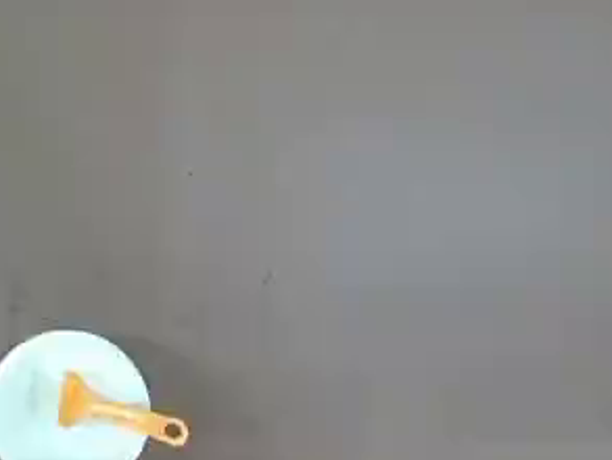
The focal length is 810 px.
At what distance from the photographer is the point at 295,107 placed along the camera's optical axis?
64.3 centimetres

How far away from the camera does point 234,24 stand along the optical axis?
645mm

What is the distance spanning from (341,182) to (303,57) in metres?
0.101

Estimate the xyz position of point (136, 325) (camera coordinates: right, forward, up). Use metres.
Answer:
(-0.132, 0.632, -0.075)

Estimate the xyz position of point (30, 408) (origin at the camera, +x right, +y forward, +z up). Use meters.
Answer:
(-0.208, 0.605, -0.135)

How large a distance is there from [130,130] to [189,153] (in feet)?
0.157

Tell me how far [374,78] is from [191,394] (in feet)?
0.937

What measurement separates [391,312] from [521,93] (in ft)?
0.657

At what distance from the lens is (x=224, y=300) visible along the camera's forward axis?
63.5 centimetres

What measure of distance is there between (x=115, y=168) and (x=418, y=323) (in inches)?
10.43

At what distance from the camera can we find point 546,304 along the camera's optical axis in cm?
63.9

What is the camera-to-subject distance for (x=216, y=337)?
24.92 inches

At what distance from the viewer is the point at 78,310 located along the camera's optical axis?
0.632 metres

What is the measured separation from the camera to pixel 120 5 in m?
0.644

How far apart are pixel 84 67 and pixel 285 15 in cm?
15.9

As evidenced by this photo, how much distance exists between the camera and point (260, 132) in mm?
641

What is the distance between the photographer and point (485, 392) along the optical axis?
2.082ft

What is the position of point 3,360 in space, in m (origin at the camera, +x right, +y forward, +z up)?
(-0.236, 0.629, -0.102)
